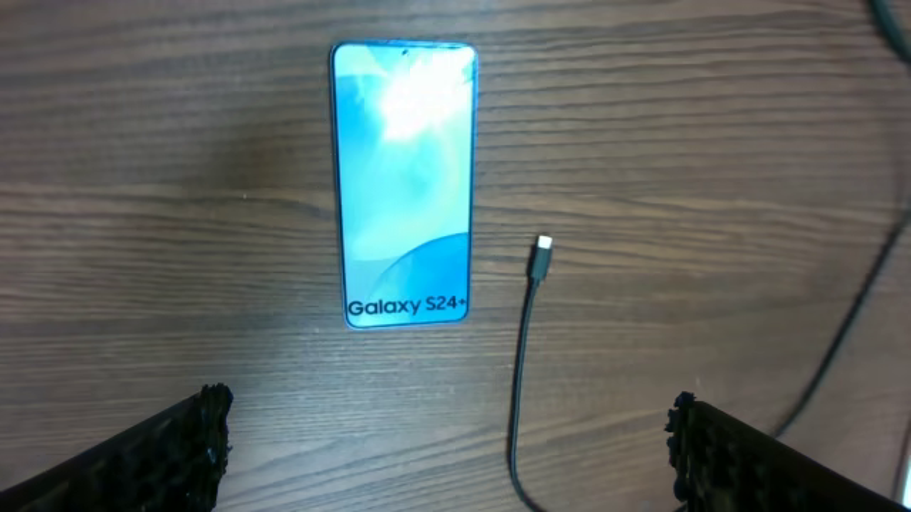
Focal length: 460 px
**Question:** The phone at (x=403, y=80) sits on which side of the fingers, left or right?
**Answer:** left

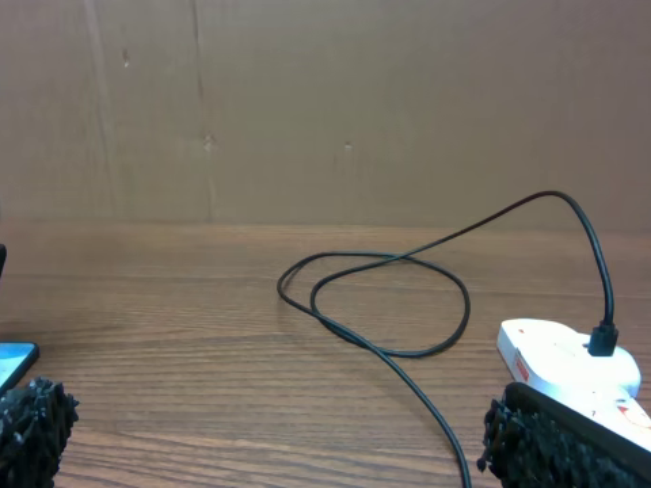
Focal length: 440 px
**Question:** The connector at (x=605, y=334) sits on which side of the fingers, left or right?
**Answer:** right

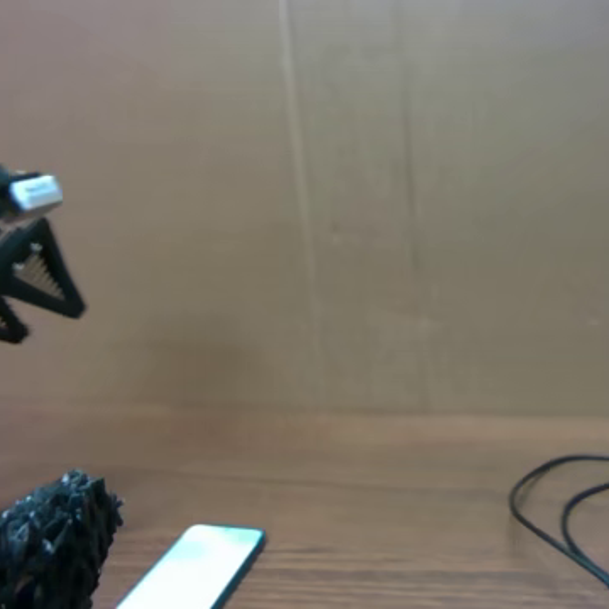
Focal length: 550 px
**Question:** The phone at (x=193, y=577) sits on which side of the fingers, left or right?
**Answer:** left

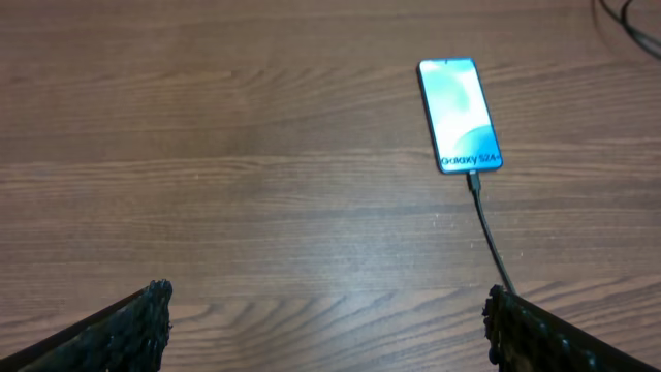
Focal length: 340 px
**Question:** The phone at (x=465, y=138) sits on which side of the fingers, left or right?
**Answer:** right

